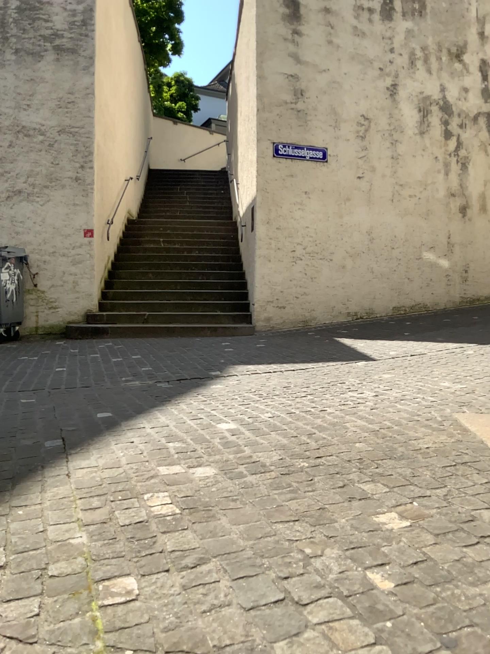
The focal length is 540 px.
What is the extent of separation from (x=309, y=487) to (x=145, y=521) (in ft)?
1.97

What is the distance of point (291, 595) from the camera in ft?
4.27

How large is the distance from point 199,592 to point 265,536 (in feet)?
1.07

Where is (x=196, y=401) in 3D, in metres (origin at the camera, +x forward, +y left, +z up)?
(3.49, 0.32, -0.49)

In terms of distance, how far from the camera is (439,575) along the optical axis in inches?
55.0

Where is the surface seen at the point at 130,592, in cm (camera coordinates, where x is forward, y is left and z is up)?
(131, 28, -65)

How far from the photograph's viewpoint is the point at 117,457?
7.44 ft

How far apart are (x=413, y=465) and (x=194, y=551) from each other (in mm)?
1068

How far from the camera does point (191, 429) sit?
8.97ft

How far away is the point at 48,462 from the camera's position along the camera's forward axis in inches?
86.4

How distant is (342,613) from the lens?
1.24 meters

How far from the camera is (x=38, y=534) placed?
5.24 feet

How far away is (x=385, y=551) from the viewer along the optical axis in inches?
59.2

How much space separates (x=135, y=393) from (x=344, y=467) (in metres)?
2.04

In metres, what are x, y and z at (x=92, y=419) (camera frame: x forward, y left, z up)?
(3.00, 0.85, -0.52)

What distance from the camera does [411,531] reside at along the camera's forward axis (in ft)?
5.33
